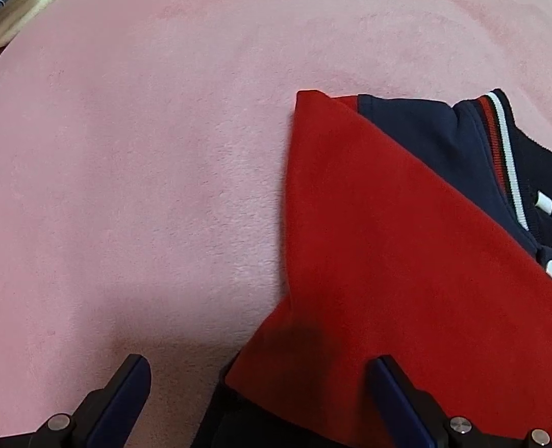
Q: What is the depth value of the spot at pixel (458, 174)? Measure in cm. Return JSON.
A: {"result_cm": 15.9}
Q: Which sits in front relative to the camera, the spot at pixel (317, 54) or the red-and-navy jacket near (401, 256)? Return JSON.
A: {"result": "red-and-navy jacket near (401, 256)"}
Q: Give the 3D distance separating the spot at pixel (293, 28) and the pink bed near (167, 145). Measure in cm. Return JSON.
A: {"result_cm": 13.0}
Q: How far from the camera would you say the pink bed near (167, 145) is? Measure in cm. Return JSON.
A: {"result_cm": 17.2}
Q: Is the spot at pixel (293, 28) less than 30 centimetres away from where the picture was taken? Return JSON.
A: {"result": true}
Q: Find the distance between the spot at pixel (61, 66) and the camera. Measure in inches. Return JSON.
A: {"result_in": 8.2}
